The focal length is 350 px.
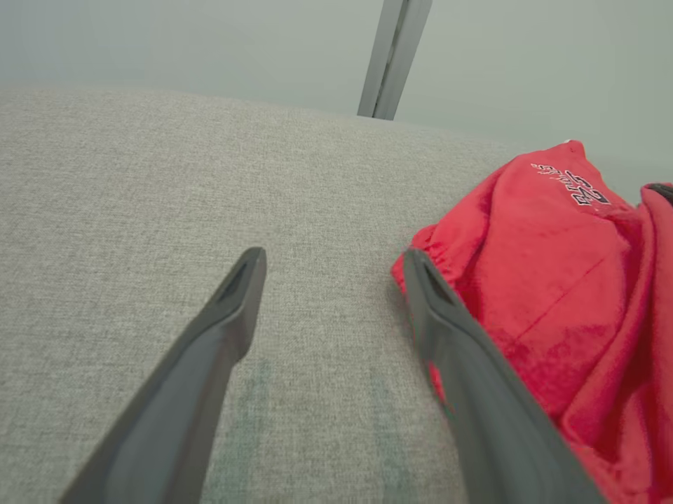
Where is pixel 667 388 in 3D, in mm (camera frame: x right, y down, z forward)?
(115, 48, 118)

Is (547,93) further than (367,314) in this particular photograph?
Yes

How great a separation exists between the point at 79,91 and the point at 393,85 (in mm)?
504

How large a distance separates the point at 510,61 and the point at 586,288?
24.81 inches

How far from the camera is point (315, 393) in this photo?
13.6cm

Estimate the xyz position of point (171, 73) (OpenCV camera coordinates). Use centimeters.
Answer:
(-27.5, -29.8, 54.5)

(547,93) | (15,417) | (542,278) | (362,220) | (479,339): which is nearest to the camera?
(479,339)

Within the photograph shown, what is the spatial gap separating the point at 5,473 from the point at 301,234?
150 millimetres

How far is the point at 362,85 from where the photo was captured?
0.607m

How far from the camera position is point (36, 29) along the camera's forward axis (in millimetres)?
469

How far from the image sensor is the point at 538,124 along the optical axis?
71.4 cm

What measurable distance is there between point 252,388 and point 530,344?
11.0 cm

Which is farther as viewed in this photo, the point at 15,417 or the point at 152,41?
the point at 152,41

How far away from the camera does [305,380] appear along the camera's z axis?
13.9cm

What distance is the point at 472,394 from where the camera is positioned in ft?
0.217

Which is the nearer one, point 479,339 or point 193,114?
point 479,339

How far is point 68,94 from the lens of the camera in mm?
267

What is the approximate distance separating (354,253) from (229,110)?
0.646ft

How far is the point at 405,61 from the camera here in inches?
23.40

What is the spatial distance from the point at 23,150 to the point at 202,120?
0.121 meters

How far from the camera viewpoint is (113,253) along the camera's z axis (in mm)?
160

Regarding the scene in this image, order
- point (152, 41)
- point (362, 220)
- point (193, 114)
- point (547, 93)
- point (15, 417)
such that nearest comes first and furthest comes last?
point (15, 417) < point (362, 220) < point (193, 114) < point (152, 41) < point (547, 93)

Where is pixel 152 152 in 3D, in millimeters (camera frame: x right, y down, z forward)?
(-124, -68, 223)
